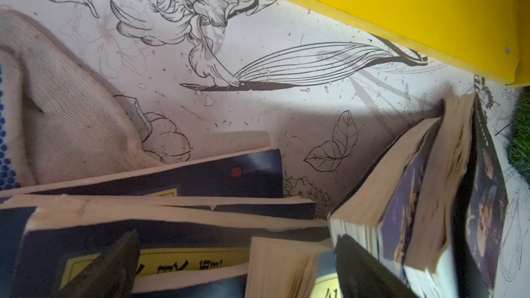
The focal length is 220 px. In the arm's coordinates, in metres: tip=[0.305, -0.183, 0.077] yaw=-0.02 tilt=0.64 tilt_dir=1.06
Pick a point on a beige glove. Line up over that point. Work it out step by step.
Beige glove: at (56, 102)
Spot straight below the gripper: (218, 228)
Error right in the image ≈ -0.088 m
Error up in the image ≈ 0.065 m
Image right, in the arm's axes = (cos(yaw), sin(yaw)) = (cos(-0.02), sin(-0.02)) = (1.000, -0.020)
Image up, in the arm's axes = (-sin(yaw), cos(yaw)) = (0.020, 1.000)
Move = error right · image right + error up · image up = -0.088 · (1.000, -0.020) + 0.065 · (0.020, 1.000) = (-0.087, 0.067) m
Target = tip + move = (0.305, -0.183) + (-0.087, 0.067) = (0.218, -0.116) m
Length of the move = √((-0.087)² + 0.067²) = 0.110 m
Lined up already (within 0.02 m)? 0.110 ≥ 0.02, so no
